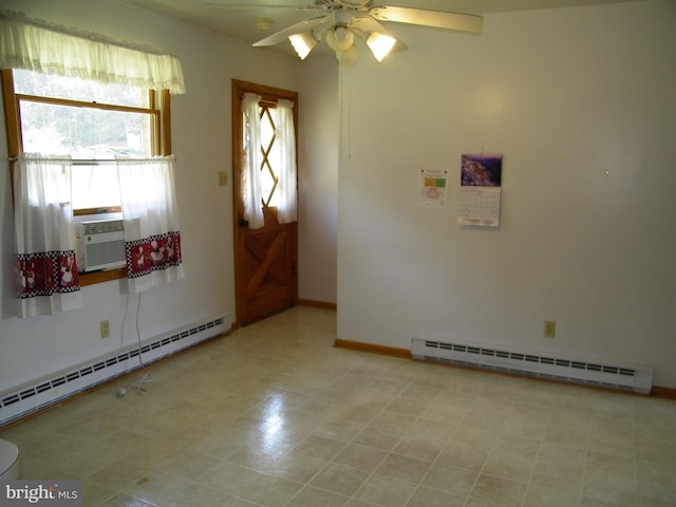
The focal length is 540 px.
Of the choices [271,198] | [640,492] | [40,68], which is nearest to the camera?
[640,492]

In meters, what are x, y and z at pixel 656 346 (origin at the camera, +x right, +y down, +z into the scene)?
(2.05, 0.60, 3.47)

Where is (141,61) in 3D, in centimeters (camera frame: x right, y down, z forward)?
(-129, -126, 354)

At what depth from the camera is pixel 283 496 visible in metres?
2.42

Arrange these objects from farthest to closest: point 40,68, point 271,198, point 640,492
point 271,198, point 40,68, point 640,492

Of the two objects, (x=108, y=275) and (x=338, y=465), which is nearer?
(x=338, y=465)

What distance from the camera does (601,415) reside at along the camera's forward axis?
127 inches

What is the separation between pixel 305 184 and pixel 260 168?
2.26ft

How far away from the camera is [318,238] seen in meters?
5.52

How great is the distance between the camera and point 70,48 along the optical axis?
3.10 metres

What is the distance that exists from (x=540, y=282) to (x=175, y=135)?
2823mm

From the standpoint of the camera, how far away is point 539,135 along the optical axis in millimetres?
3582

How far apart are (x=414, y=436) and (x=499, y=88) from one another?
2.33m

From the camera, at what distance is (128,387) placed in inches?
141

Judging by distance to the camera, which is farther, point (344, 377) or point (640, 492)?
point (344, 377)

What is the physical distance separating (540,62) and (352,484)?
2.82m

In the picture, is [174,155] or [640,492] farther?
[174,155]

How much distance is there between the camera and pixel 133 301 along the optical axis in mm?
3775

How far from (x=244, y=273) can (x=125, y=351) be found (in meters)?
1.42

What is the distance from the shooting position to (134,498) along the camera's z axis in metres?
2.41

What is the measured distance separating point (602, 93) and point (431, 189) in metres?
1.24

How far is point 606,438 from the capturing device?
294 centimetres

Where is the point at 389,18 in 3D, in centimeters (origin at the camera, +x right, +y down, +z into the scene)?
(25, -113, 260)
